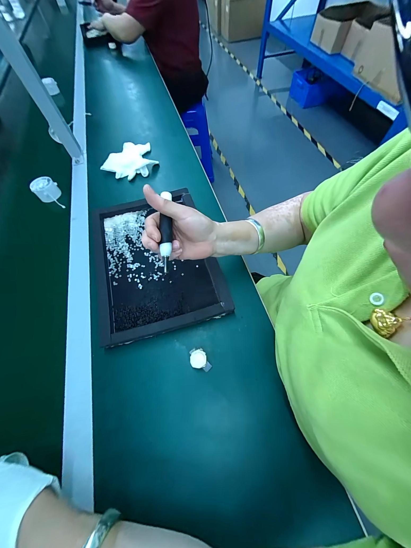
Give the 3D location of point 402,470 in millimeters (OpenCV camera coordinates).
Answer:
(124, 123, 128)

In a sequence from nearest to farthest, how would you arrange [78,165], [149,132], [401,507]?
[401,507]
[78,165]
[149,132]

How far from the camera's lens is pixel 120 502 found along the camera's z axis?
0.765 ft

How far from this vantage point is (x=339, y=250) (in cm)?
21.9

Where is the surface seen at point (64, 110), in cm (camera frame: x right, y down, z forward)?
(-58.9, -68.1, 85.2)

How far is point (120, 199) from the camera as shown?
549 millimetres

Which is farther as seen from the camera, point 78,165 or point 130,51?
point 130,51

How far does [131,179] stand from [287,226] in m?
0.41

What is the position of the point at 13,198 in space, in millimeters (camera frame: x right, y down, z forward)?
(-1331, -522, 1413)

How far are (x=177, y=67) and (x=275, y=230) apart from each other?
1.24 metres

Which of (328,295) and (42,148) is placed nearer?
(328,295)

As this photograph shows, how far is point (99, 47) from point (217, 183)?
3.098 feet

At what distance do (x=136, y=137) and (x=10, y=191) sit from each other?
4.519 ft

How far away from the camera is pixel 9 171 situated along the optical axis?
137.1 cm

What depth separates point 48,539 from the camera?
0.19 metres

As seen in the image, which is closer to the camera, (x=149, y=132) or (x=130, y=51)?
(x=149, y=132)

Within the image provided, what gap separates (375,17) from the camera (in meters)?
1.49

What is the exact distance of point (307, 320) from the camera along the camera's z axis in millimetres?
229

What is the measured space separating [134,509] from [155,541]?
45 millimetres

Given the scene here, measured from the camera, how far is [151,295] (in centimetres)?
36.2

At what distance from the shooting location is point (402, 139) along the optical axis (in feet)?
0.64

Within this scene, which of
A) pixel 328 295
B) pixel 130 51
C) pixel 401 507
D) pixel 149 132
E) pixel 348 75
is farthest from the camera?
pixel 348 75

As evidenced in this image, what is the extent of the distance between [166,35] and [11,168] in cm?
126.7
